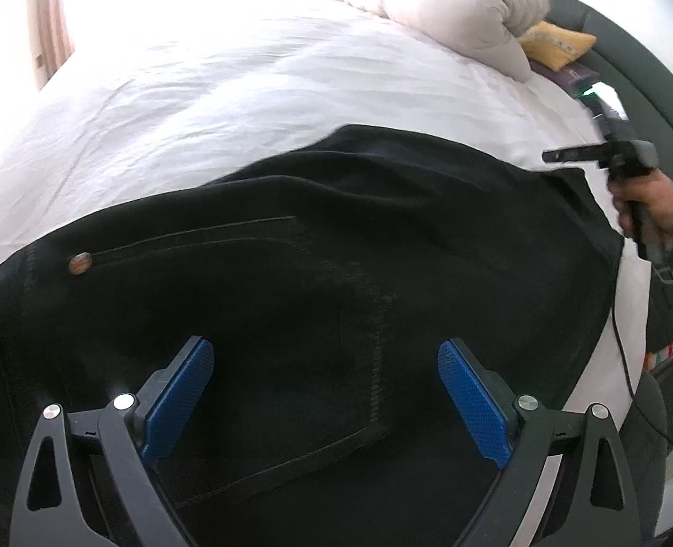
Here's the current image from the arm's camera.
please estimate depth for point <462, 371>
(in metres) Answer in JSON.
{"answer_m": 0.095}
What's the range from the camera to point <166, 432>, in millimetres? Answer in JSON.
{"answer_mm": 67}
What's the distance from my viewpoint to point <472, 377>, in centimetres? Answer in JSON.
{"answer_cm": 8.9}
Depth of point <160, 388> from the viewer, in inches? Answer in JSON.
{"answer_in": 2.9}
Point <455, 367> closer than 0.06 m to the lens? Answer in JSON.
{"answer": false}
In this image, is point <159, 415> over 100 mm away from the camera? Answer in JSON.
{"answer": false}
